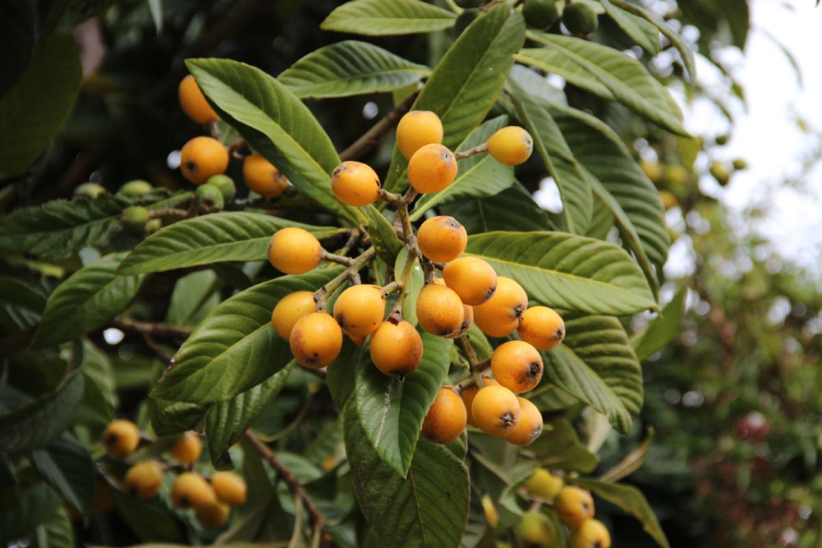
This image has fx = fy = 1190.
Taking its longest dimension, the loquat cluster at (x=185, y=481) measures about fifteen centimetres.
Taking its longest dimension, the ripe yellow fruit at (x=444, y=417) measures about four centimetres.
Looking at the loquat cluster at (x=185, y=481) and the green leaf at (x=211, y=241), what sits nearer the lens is the green leaf.
